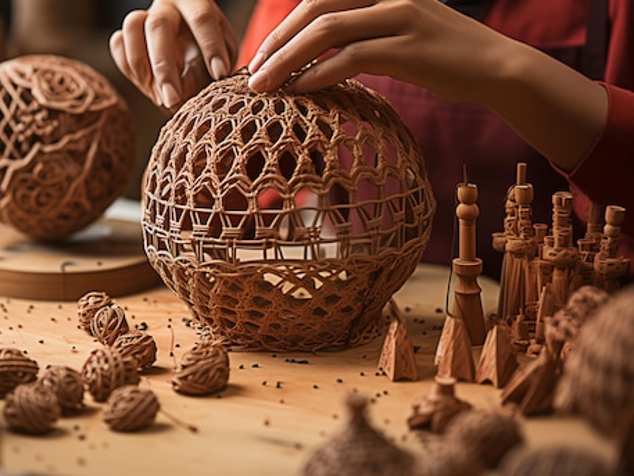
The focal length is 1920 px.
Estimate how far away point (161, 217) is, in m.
1.432
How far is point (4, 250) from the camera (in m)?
1.661
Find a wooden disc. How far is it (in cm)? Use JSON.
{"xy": [58, 262], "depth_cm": 161.8}
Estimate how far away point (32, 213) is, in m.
1.634
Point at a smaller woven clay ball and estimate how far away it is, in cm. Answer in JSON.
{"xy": [42, 145], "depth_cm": 161.8}
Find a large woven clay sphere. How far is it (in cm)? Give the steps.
Position in the image: (286, 213)
Edge pixels: (144, 199), (430, 226)
Span in pixels = √((430 - 144)² + (226 - 199)²) = 287 px
Physical span ≈ 21.1 cm
Depth = focal length · physical span / span in pixels = 1920 · 21.1 / 287 = 141.2 cm
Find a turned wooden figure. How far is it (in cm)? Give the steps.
Position in the image: (469, 267)
Edge pixels: (465, 183), (472, 344)
Span in pixels = √((472 - 465)² + (344 - 183)²) = 161 px
Physical span ≈ 12.0 cm
Depth = focal length · physical span / span in pixels = 1920 · 12.0 / 161 = 143.1 cm
